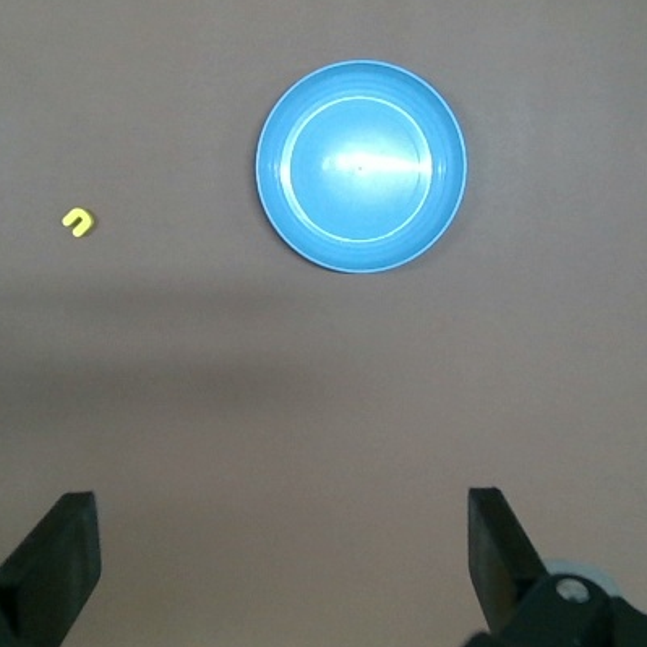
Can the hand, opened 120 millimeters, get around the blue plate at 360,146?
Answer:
nope
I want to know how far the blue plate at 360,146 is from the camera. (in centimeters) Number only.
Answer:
60
